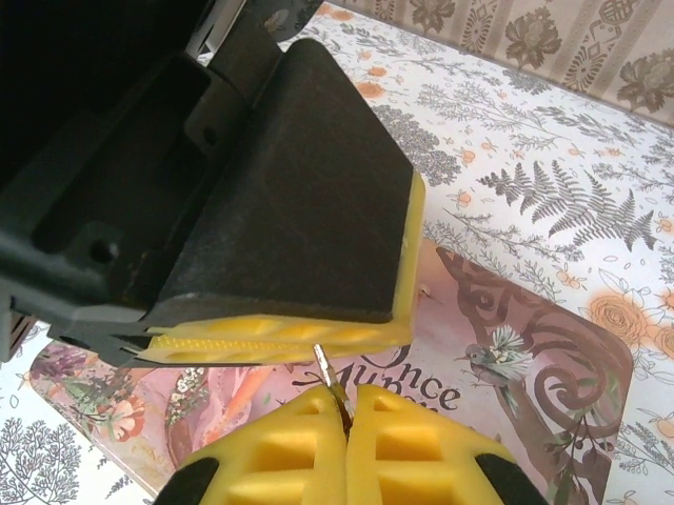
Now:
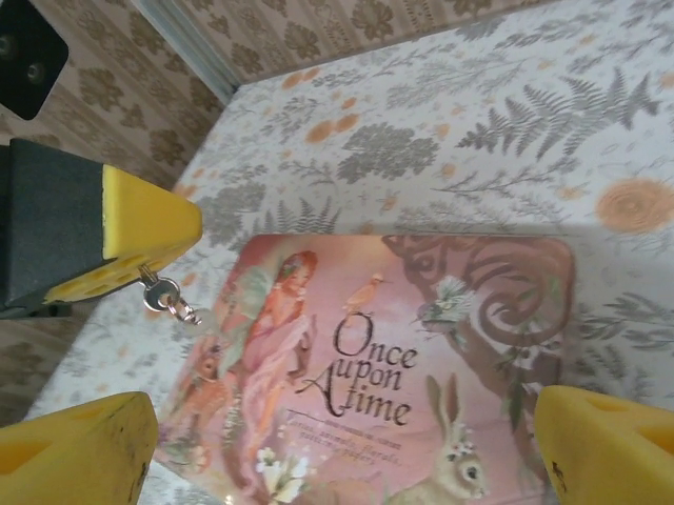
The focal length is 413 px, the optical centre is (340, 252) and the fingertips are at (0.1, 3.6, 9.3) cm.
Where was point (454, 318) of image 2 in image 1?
[507, 374]
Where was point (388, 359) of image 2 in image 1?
[423, 389]
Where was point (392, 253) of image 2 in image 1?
[446, 270]
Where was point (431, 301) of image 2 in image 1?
[484, 344]
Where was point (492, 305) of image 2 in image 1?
[550, 378]
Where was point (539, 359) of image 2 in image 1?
[591, 455]
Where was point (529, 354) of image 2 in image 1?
[582, 445]
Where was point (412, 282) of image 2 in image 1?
[465, 314]
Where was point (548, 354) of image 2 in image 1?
[600, 453]
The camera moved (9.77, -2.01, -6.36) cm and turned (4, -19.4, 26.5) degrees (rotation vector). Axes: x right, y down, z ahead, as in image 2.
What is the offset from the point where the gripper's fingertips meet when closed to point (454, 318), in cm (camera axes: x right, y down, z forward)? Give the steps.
Match in image 1: (507, 374)
Lens distortion: small
Corrected for the turn = (507, 374) rotated by (-4, 19.4, -26.5) degrees = (766, 290)
Disparity in x = 766 - 454 = 312 px
Pixels from centre = 766 - 340 = 426 px
Depth = (focal length · move right - pixels from centre · move ahead) / disparity = (413 · 9.77 - 426 · (-6.36)) / 312 = (4035.01 - (-2709.36)) / 312 = 6744.37 / 312 = 21.6 cm
Right of the camera = (x - centre x) · depth / focal length = (454 - 340) · 21.6 / 413 = 6.0 cm
Down from the camera = (y - centre y) · depth / focal length = (318 - 252) · 21.6 / 413 = 3.5 cm
From the fingertips = (right, down, depth) - fingertips = (6.0, 3.5, 21.6) - (0.1, 3.6, 9.3) = (5.9, -0.1, 12.3) cm
Between the fingers? no
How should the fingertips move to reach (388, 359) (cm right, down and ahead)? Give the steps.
Match in image 1: (423, 389)
Lens distortion: small
Corrected for the turn = (423, 389) rotated by (-4, 19.4, -26.5) degrees = (660, 349)
Disparity in x = 660 - 388 = 272 px
Pixels from centre = 660 - 340 = 320 px
Depth = (focal length · move right - pixels from centre · move ahead) / disparity = (413 · 9.77 - 320 · (-6.36)) / 272 = (4035.01 - (-2035.2)) / 272 = 6070.21 / 272 = 22.3 cm
Right of the camera = (x - centre x) · depth / focal length = (388 - 340) · 22.3 / 413 = 2.6 cm
Down from the camera = (y - centre y) · depth / focal length = (359 - 252) · 22.3 / 413 = 5.8 cm
From the fingertips = (right, down, depth) - fingertips = (2.6, 5.8, 22.3) - (0.1, 3.6, 9.3) = (2.5, 2.2, 13.0) cm
Between the fingers? no
